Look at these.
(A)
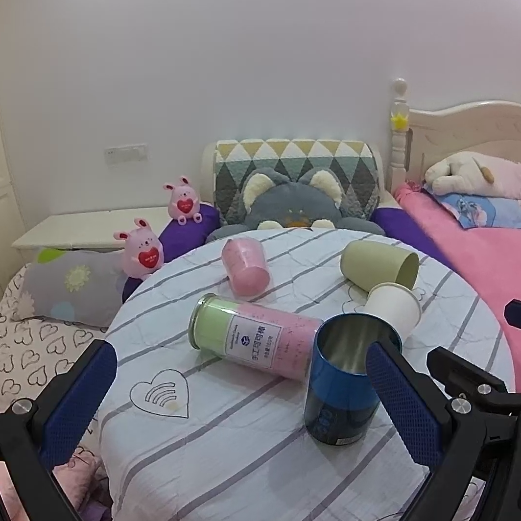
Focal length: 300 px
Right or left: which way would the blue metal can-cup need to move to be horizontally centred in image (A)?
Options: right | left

left

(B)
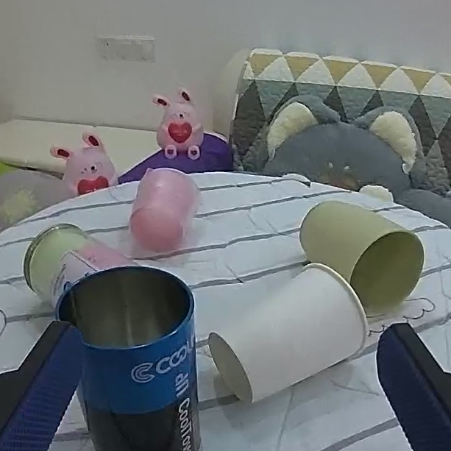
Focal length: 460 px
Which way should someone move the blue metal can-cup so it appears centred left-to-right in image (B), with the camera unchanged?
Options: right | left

right

